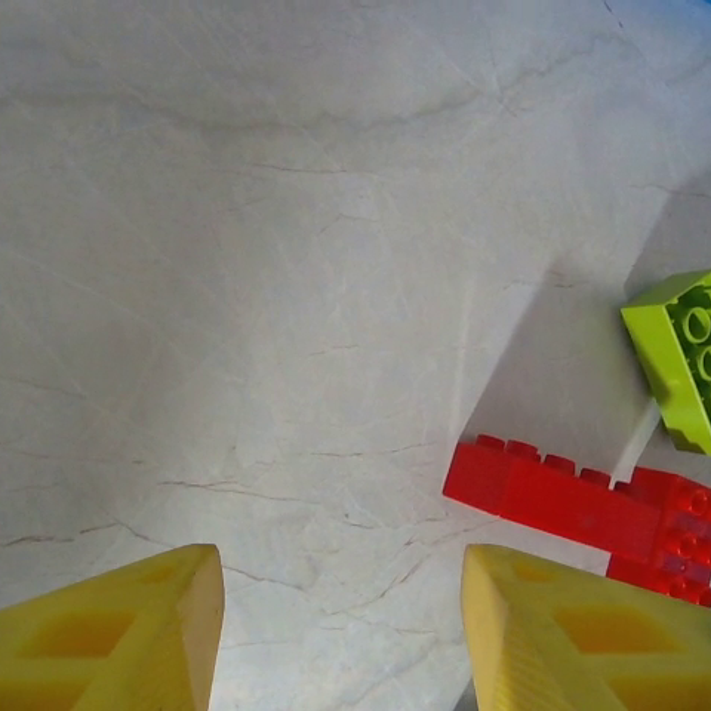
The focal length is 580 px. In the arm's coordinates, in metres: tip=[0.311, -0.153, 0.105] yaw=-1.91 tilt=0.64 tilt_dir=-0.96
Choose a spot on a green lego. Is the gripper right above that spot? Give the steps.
Green lego: at (682, 329)
Spot straight below the gripper: (225, 492)
Gap right in the image ≈ 0.162 m
Gap up in the image ≈ 0.050 m
Image right, in the arm's axes = (cos(yaw), sin(yaw)) = (cos(-1.91), sin(-1.91)) = (-0.333, -0.943)
Image up, in the arm's axes = (-sin(yaw), cos(yaw)) = (0.943, -0.333)
Move = gap right · image right + gap up · image up = 0.162 · (-0.333, -0.943) + 0.050 · (0.943, -0.333) = (-0.007, -0.169) m
New position = tip + move = (0.311, -0.153) + (-0.007, -0.169) = (0.304, -0.322) m
Distance to move = √((-0.007)² + (-0.169)²) = 0.169 m
Lined up (within 0.02 m)? 0.169 ≥ 0.02, so no
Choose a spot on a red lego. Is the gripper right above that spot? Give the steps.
Red lego: at (659, 525)
Spot straight below the gripper: (225, 492)
Gap right in the image ≈ 0.155 m
Gap up in the image ≈ -0.022 m
Image right, in the arm's axes = (cos(yaw), sin(yaw)) = (cos(-1.91), sin(-1.91)) = (-0.333, -0.943)
Image up, in the arm's axes = (-sin(yaw), cos(yaw)) = (0.943, -0.333)
Move = gap right · image right + gap up · image up = 0.155 · (-0.333, -0.943) + (-0.022) · (0.943, -0.333) = (-0.072, -0.139) m
New position = tip + move = (0.311, -0.153) + (-0.072, -0.139) = (0.239, -0.292) m
Distance to move = √((-0.072)² + (-0.139)²) = 0.157 m
Lined up (within 0.02 m)? 0.157 ≥ 0.02, so no
